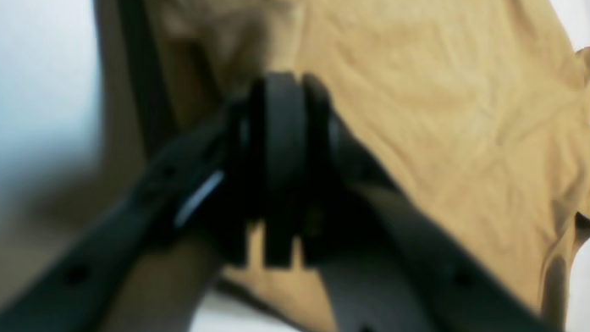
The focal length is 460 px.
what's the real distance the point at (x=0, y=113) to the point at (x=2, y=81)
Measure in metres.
0.008 m
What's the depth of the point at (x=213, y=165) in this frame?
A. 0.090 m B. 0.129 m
A
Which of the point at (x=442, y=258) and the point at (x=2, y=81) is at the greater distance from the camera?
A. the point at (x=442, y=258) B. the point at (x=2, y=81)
B
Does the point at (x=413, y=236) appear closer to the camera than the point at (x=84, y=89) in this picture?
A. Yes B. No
A
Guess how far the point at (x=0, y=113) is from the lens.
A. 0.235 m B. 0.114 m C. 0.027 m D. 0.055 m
B
